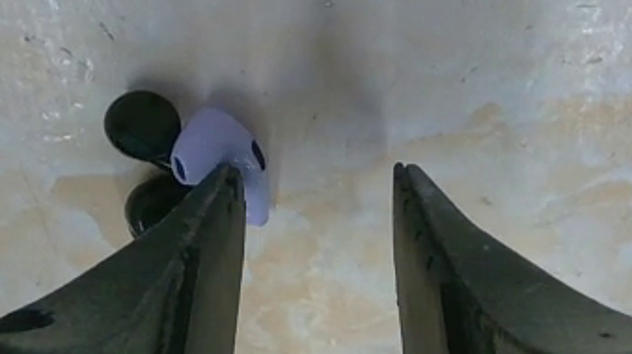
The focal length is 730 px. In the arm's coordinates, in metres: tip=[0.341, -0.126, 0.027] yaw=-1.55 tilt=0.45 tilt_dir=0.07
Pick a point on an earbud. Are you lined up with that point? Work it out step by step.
Earbud: pixel (213, 140)
Where the gripper would land: (321, 153)
Error right in the picture ≈ -0.022 m
Error up in the picture ≈ 0.007 m
Picture right, in the arm's axes = (cos(yaw), sin(yaw)) = (cos(-1.55), sin(-1.55)) = (0.021, -1.000)
Picture up, in the arm's axes = (-sin(yaw), cos(yaw)) = (1.000, 0.021)
Move = error right × picture right + error up × picture up = -0.022 × (0.021, -1.000) + 0.007 × (1.000, 0.021) = (0.007, 0.022) m
Goal = tip + move = (0.341, -0.126) + (0.007, 0.022) = (0.348, -0.104) m
Length of the move = √(0.007² + 0.022²) = 0.023 m
Lined up (within 0.02 m)? 0.023 ≥ 0.02, so no
